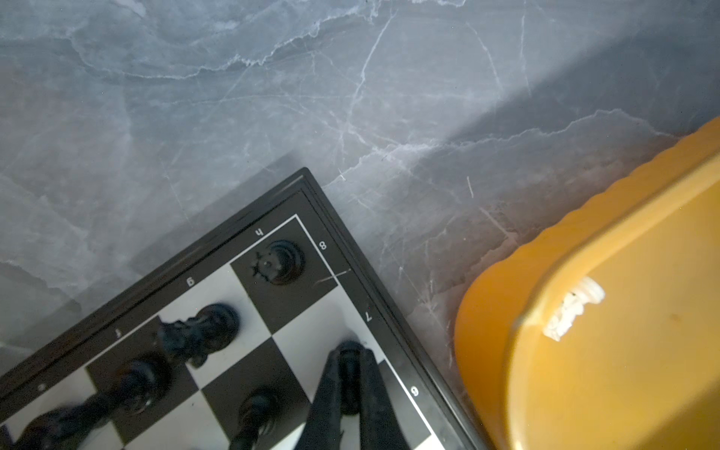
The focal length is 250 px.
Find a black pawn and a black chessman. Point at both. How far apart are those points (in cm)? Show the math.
Black pawn: pixel (261, 407), depth ≈ 10.1 cm
Black chessman: pixel (193, 338), depth ≈ 8.7 cm
Difference in the image plane ≈ 3.7 cm
Depth difference = 10.1 - 8.7 = 1.4 cm
Distance = √(difference in the image plane² + depth difference²) = √(3.7² + 1.4²) = 4.0 cm
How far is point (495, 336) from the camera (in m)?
0.084
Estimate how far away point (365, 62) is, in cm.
14.6
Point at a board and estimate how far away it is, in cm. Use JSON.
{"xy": [336, 305], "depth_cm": 11.2}
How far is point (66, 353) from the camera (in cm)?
10.6
